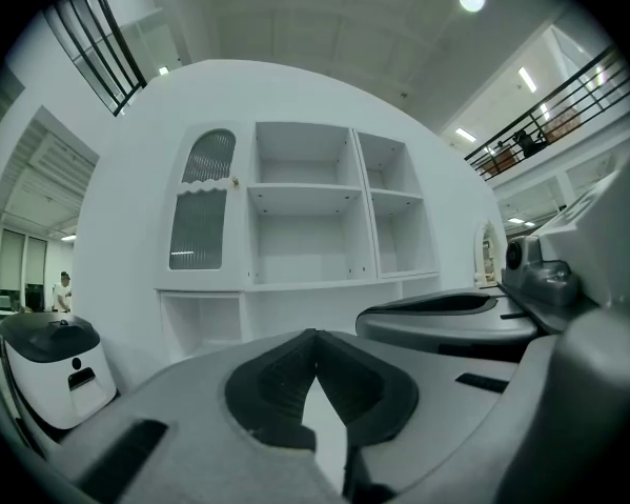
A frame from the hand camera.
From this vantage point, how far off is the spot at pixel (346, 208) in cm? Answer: 67.3 cm
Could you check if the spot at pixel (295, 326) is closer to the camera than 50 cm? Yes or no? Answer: no
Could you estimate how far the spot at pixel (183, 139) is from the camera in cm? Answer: 44.1 cm
